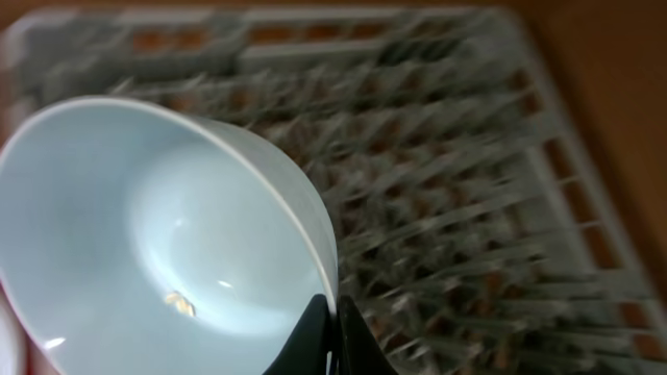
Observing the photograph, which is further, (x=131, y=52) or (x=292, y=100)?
(x=292, y=100)

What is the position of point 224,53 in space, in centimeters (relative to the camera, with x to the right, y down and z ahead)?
(-10.0, -12.7, 32.0)

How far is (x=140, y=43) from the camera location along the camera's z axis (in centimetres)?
28.0

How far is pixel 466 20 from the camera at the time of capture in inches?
15.15

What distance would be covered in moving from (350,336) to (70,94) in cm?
31.7

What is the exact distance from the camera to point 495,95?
42.2 centimetres

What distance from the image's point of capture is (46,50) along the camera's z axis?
24.3 cm

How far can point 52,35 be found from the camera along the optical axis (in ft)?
0.792

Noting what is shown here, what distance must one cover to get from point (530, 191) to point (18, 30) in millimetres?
489

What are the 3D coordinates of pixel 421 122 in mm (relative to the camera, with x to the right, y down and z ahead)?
(105, -74, 388)

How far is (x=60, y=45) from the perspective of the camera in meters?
0.250

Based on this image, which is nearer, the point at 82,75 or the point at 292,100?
the point at 82,75

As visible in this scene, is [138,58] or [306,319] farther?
[138,58]

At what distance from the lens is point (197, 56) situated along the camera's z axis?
0.314 meters

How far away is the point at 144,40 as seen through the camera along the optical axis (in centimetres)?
27.8

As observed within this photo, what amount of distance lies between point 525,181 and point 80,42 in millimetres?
459

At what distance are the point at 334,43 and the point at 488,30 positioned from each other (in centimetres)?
19.5
